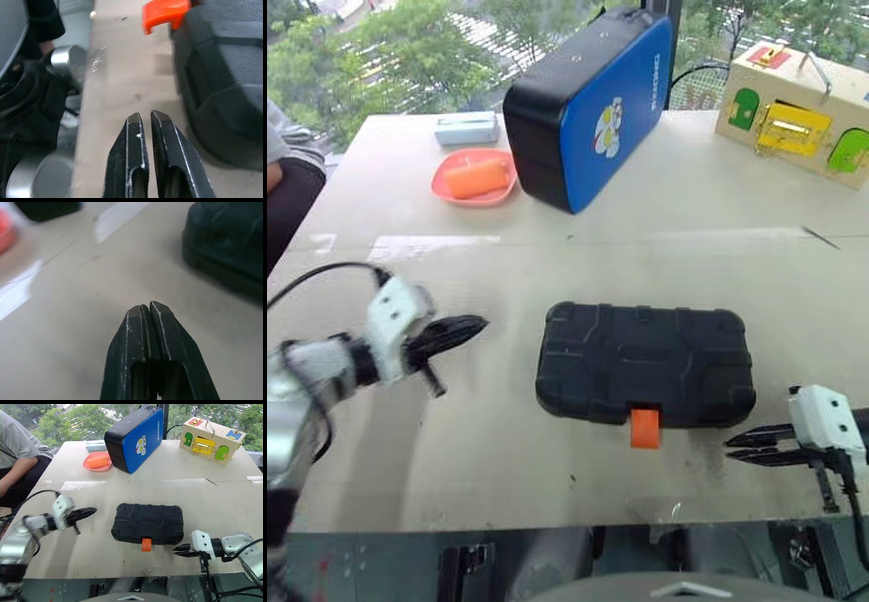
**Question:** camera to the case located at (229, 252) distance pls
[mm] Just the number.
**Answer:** 148

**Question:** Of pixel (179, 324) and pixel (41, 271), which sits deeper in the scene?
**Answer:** pixel (41, 271)

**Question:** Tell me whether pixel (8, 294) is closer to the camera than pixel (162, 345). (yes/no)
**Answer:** No

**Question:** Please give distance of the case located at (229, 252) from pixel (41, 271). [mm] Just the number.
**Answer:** 207

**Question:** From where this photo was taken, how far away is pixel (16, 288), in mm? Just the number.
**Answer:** 188

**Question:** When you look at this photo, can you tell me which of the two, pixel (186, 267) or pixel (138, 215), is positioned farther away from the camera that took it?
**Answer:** pixel (138, 215)

